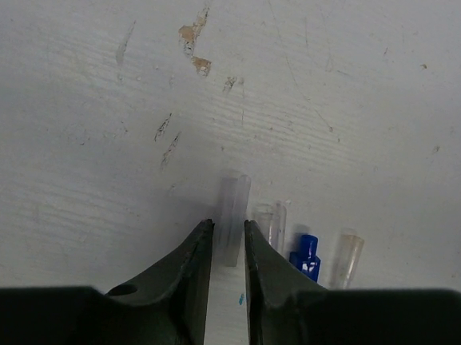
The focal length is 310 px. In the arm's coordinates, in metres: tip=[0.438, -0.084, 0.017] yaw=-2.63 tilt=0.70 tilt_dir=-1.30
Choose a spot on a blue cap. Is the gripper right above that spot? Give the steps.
Blue cap: pixel (308, 242)
Where the gripper would land: (228, 221)
Error right in the picture ~ 0.041 m
Error up in the picture ~ -0.011 m
Picture right, in the arm's axes = (cos(yaw), sin(yaw)) = (cos(-2.63), sin(-2.63)) = (-0.872, -0.490)
Picture up, in the arm's axes = (-sin(yaw), cos(yaw)) = (0.490, -0.872)
Move = error right * picture right + error up * picture up = 0.041 * (-0.872, -0.490) + (-0.011) * (0.490, -0.872) = (-0.041, -0.010) m
Target = tip + move = (0.438, -0.084) + (-0.041, -0.010) = (0.397, -0.094) m
Length of the move = sqrt((-0.041)**2 + (-0.010)**2) = 0.042 m
Lined up (within 0.02 m)? 0.042 >= 0.02, so no
